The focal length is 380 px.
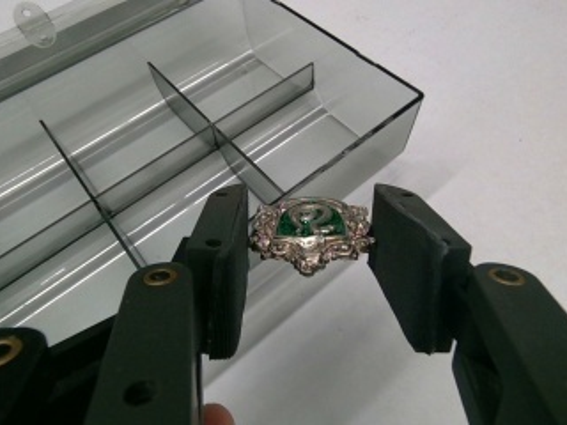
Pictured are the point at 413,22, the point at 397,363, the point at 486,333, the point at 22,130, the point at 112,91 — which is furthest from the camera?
the point at 413,22

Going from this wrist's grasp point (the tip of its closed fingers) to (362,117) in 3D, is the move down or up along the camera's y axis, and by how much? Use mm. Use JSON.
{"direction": "up", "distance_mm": 51}

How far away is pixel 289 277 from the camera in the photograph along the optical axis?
157mm

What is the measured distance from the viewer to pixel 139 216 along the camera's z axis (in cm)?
17.3

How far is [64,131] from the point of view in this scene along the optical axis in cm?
20.3

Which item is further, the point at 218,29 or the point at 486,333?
the point at 218,29

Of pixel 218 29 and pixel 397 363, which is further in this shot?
pixel 218 29

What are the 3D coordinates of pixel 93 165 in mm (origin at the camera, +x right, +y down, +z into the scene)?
(-95, -23, 191)

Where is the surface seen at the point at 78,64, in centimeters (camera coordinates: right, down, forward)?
(-9.4, -6.8, 17.5)

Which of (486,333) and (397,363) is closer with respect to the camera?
(486,333)

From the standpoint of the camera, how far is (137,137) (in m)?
0.199

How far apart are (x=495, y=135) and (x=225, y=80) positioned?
0.145 metres

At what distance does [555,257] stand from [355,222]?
11.1 cm

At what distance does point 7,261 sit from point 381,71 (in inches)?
6.45

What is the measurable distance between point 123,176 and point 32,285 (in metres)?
0.062

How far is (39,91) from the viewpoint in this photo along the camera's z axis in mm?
173

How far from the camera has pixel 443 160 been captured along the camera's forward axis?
18.3 centimetres

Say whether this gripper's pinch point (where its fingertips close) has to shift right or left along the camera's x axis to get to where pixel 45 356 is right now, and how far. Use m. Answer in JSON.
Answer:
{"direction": "left", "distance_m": 0.045}

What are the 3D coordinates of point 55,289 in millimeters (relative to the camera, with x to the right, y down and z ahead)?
(-94, 32, 158)

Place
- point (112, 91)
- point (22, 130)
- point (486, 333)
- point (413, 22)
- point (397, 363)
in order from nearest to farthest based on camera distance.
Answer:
point (486, 333), point (397, 363), point (22, 130), point (112, 91), point (413, 22)

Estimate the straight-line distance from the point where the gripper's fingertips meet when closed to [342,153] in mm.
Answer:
36

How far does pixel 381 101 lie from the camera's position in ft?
0.532

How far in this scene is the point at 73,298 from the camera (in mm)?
156

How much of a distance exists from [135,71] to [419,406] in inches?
7.87

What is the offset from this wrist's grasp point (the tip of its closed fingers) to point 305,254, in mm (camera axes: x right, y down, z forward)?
(-5, 3, -24)

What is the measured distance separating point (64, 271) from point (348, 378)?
0.403 feet

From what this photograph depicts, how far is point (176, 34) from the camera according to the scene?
19.7 cm
